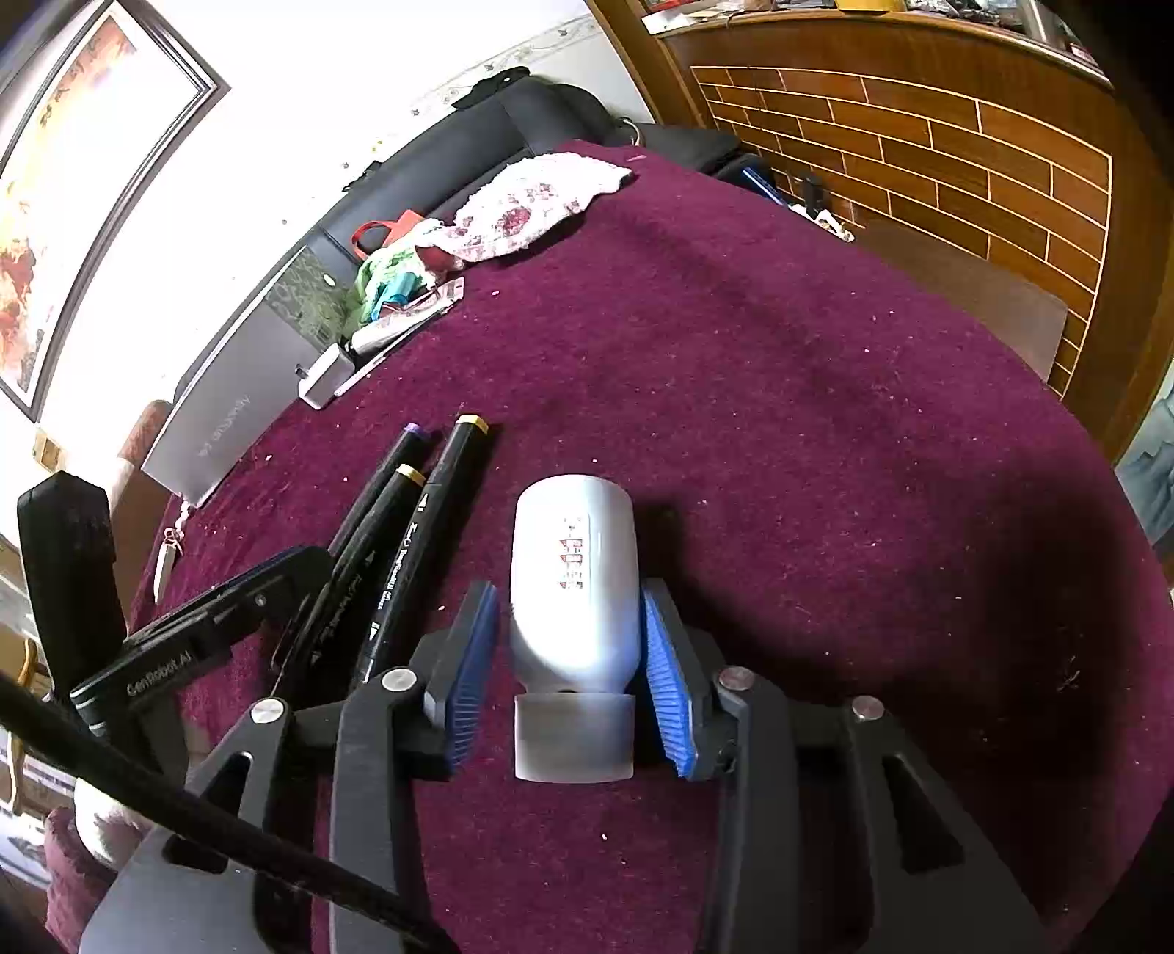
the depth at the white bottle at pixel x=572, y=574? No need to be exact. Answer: Its depth is about 10 cm.
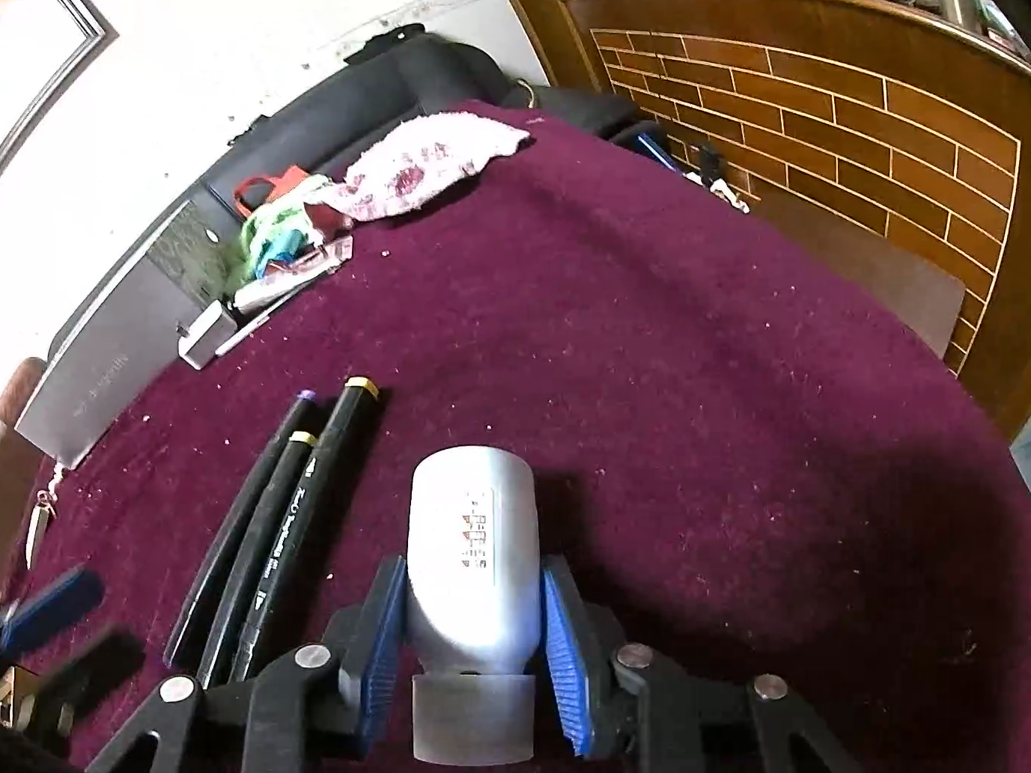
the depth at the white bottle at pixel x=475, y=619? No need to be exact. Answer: Its depth is about 10 cm.
